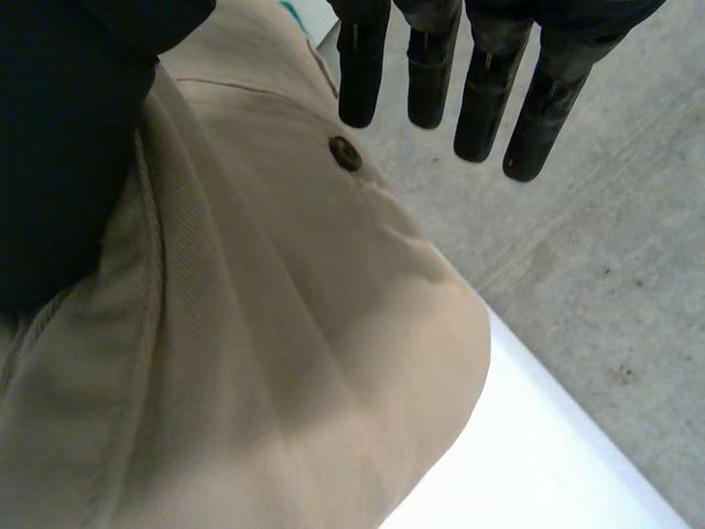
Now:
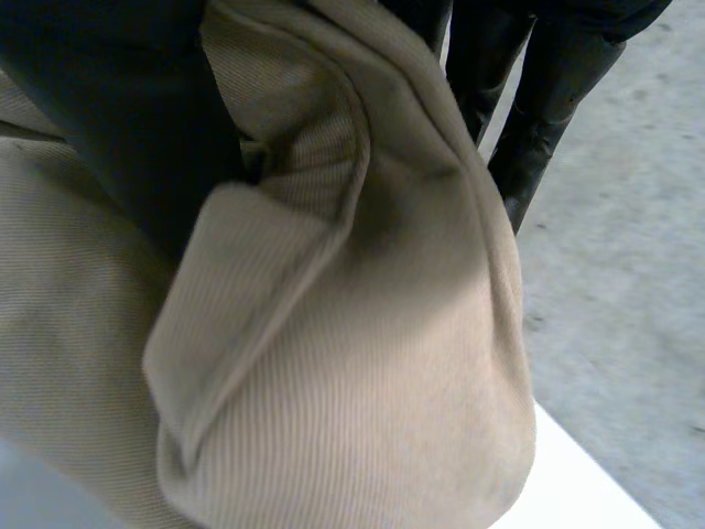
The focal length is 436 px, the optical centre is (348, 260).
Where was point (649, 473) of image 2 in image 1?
out of view
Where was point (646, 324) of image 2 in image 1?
out of view
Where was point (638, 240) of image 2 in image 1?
out of view
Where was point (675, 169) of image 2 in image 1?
out of view
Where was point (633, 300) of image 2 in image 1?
out of view
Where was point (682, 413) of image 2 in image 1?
out of view
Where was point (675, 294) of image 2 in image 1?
out of view
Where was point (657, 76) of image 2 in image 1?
out of view
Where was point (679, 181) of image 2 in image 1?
out of view
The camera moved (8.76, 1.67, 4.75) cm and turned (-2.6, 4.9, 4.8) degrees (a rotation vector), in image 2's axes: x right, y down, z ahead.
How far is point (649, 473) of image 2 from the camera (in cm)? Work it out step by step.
Same point in image 1: out of view, so can't triangulate
Depth ≈ 49.6 cm
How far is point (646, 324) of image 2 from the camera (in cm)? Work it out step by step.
Same point in image 1: out of view, so can't triangulate
Depth ≈ 50.1 cm
